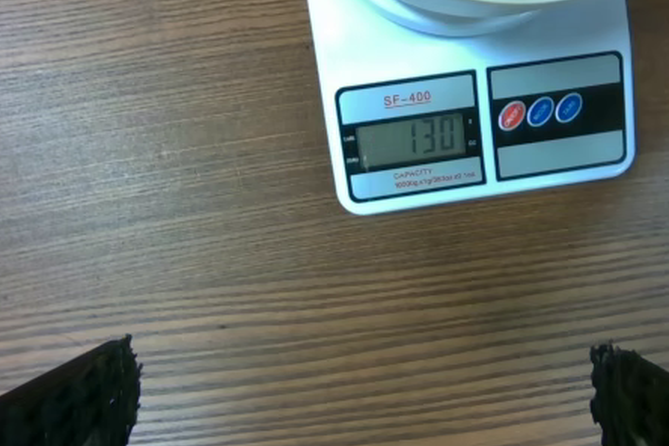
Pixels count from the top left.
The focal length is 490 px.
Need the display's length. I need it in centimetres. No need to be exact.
5 centimetres.

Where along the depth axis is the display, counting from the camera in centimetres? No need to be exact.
24 centimetres.

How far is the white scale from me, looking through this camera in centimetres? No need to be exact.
24 centimetres.

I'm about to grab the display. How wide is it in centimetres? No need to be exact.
2 centimetres.

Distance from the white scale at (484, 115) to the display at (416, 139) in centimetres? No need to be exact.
4 centimetres.

